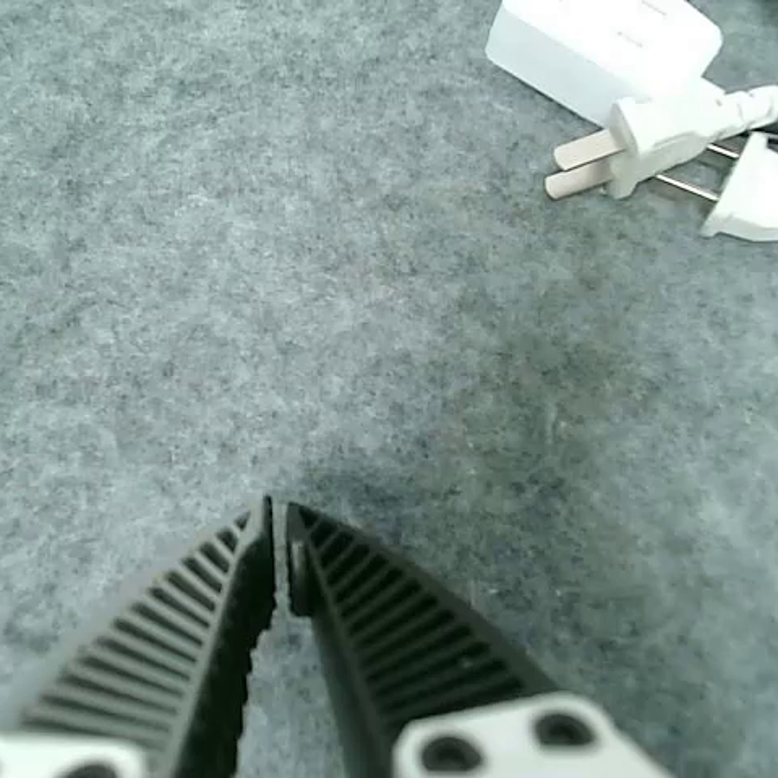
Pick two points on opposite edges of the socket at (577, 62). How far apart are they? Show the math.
Actual size ≈ 4.7 cm
Endpoints: (493, 62), (710, 62)
Size in the image = 710 − 493 = 217 px
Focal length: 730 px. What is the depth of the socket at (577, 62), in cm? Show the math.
Depth = focal length × actual size ÷ size in the image = 730 × 4.7 ÷ 217 = 15.8 cm
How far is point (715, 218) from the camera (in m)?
0.162
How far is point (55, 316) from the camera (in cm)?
16.5
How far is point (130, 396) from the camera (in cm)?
16.2
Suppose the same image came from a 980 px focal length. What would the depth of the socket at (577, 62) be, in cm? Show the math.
Depth = focal length × actual size ÷ size in the image = 980 × 4.7 ÷ 217 = 21.2 cm
